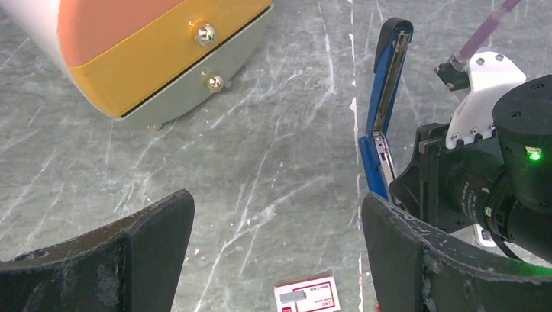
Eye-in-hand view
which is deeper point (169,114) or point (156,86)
Point (169,114)
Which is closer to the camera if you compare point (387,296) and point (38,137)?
Point (387,296)
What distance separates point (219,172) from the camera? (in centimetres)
Approx. 41.3 centimetres
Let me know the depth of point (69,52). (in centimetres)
Approx. 23.6 centimetres
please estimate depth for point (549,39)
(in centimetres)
Approx. 54.4 centimetres
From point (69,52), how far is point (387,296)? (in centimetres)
Approx. 25.3 centimetres
